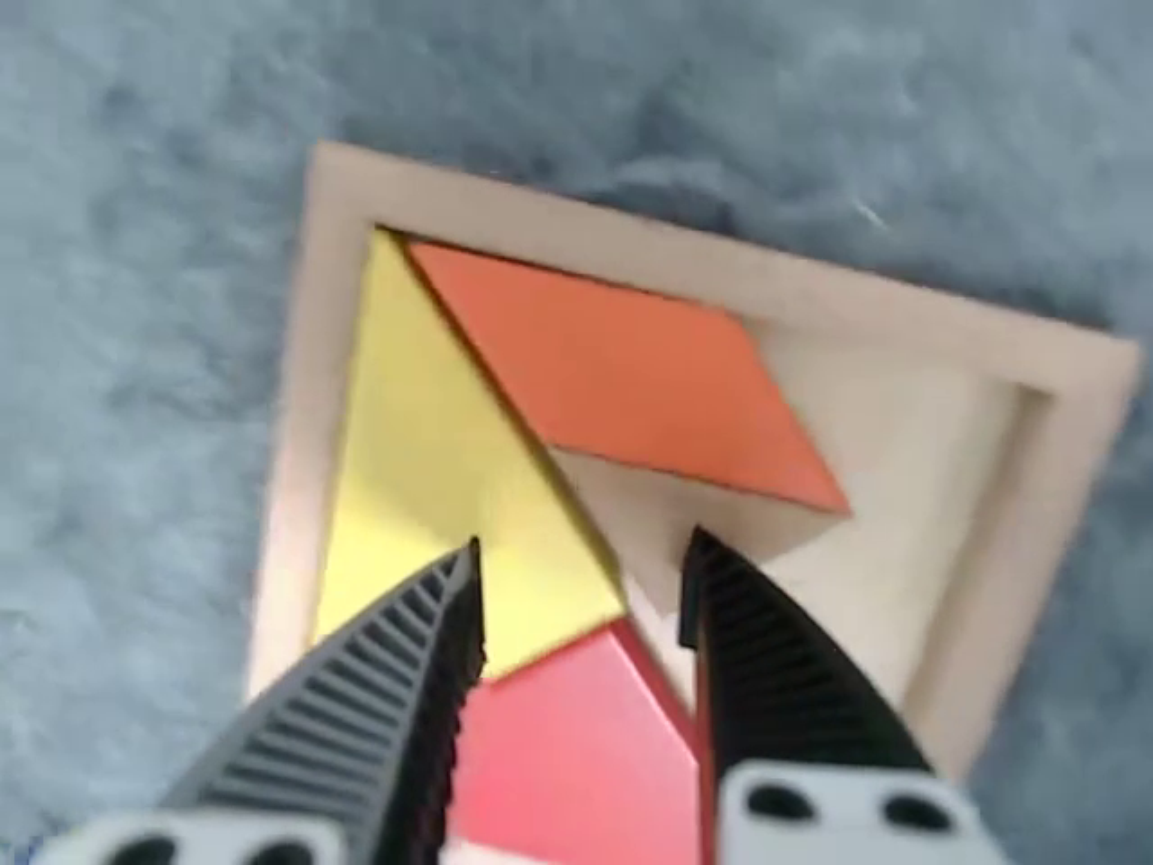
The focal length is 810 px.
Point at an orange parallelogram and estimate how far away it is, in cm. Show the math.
Position in the image: (622, 370)
Endpoints: (608, 459), (648, 293)
Size in the image = √((648 − 608)² + (459 − 293)²) = 171 px
Actual size ≈ 2.6 cm
Distance = focal length × actual size ÷ size in the image = 810 × 2.6 ÷ 171 = 12.3 cm
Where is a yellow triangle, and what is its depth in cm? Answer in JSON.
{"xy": [435, 453], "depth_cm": 12.8}
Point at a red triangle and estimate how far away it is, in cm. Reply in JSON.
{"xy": [577, 759], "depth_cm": 14.1}
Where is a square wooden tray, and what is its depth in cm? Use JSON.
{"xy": [1063, 453], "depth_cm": 12.5}
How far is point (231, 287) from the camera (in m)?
0.13
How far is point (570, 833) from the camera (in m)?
0.15
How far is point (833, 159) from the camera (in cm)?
11.9
